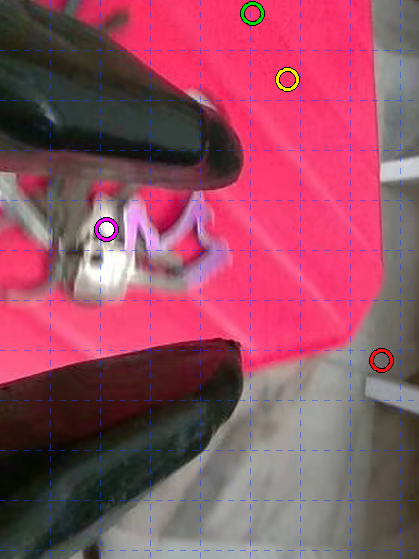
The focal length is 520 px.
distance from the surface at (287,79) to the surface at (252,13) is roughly 0.038m
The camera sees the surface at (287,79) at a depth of 0.275m.
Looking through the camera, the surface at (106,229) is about 0.213m away.
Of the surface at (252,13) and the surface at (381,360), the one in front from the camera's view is the surface at (252,13).
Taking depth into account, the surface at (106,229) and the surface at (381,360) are 0.858m apart.
